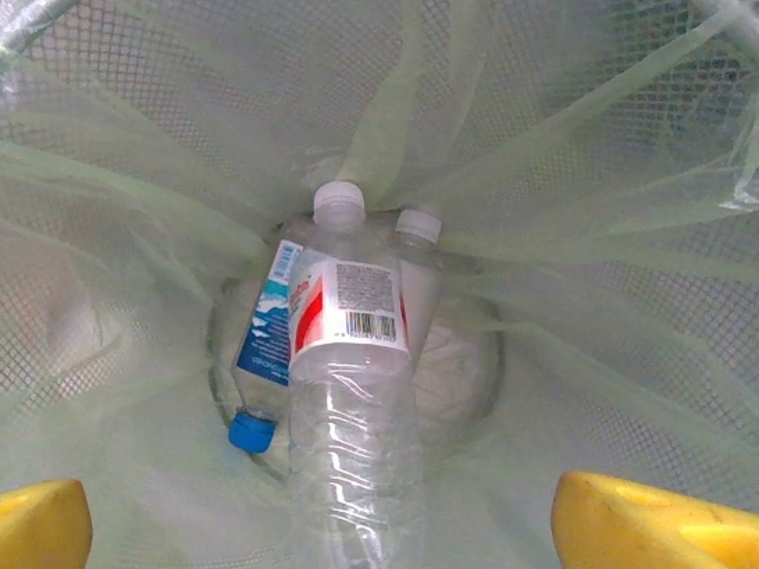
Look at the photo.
(1) Is moving the gripper left a move toward the white-capped bottle located at x=421, y=260? Write 1 for yes and 0 for no.
Solution: 0
(2) Quick check: is the hand left or right of the red-and-white label located at x=348, y=308 in the frame?
Solution: left
(3) To get to the blue-capped bottle located at x=266, y=359 in this view, which way must the white-capped bottle located at x=421, y=260 slide, left or right?
Solution: left
(4) is the white-capped bottle located at x=421, y=260 down or up from the blue-capped bottle located at x=266, y=359 in the frame
Solution: up
